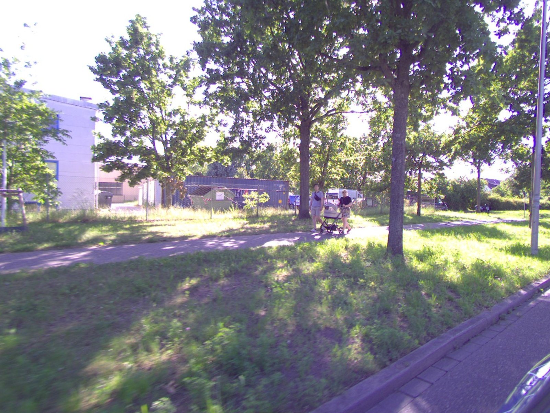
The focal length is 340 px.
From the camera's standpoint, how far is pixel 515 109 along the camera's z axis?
572 inches

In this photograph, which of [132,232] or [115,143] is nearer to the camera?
[132,232]

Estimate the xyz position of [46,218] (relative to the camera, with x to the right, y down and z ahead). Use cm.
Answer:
(-837, 43, 1222)

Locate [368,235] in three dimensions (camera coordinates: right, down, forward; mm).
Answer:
(2998, 894, 11100)

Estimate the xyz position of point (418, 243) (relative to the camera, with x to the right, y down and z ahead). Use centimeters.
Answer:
(420, 104, 1016)

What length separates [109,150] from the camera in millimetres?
15385

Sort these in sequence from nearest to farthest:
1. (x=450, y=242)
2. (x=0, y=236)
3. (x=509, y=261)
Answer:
(x=509, y=261) → (x=0, y=236) → (x=450, y=242)

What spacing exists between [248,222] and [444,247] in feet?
26.6

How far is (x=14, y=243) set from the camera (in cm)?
779

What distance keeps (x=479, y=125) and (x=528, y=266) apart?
1148 cm

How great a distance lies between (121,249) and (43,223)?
14.7ft

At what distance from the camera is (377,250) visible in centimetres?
833

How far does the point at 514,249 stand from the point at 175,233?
9.64 meters

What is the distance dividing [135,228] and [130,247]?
3.62 meters

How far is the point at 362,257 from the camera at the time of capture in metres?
7.60

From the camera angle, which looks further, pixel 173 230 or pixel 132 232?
pixel 173 230

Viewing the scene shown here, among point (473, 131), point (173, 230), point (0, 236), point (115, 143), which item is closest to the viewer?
point (0, 236)

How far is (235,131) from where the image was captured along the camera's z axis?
16160 millimetres

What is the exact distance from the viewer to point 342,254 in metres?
8.06

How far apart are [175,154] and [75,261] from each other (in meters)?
10.7

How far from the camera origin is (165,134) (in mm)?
17395

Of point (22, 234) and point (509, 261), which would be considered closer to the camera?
point (509, 261)

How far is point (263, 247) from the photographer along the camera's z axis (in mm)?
8254
